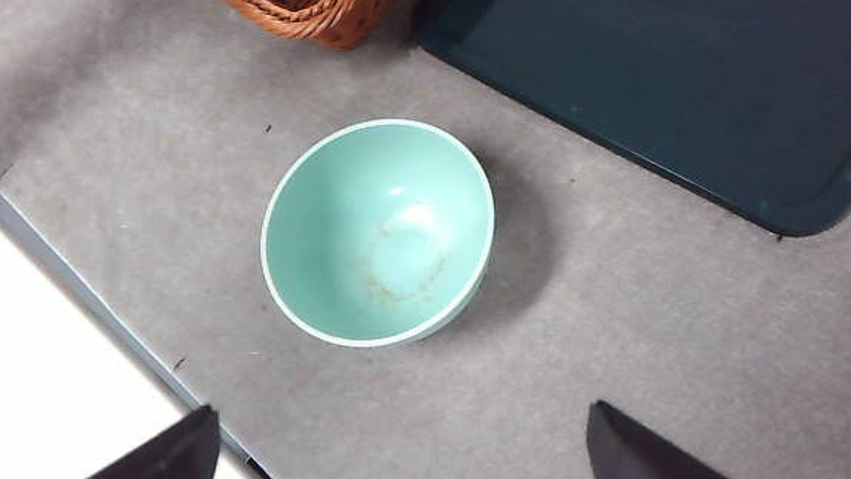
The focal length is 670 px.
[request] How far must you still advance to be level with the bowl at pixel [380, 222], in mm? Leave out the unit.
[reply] 265
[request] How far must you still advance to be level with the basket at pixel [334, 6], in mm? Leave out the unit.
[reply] 299
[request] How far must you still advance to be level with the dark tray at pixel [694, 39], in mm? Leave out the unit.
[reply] 286
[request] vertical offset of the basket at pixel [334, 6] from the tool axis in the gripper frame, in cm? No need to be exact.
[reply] up by 7
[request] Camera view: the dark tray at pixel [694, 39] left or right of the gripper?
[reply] right
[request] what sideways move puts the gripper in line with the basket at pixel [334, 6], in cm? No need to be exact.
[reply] left by 4
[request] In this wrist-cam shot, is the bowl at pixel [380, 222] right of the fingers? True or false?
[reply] false
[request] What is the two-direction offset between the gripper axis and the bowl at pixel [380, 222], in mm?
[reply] left by 14, down by 45
